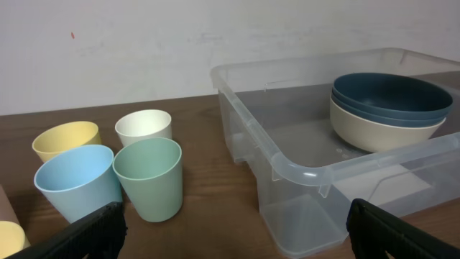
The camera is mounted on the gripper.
Question: how wide is the pale green cup at pixel (147, 161), more than 3.8 cm? Yes or no?
Answer: yes

Question: I'd like the real length of the pale green cup at pixel (147, 161), please. Roughly is fine.
Answer: approx. 10 cm

Question: Tell me the distance from the viewpoint to the light blue cup at pixel (72, 189). Roughly is fine.
Answer: approx. 23 cm

Question: closest to cam between the container at pixel (315, 173) and the pale green cup at pixel (147, 161)?
Answer: the container

Question: Taking depth into account, what's the distance between the light blue cup at pixel (72, 189) and the white cup at pixel (146, 124)? Roughly is fine.
Answer: approx. 15 cm

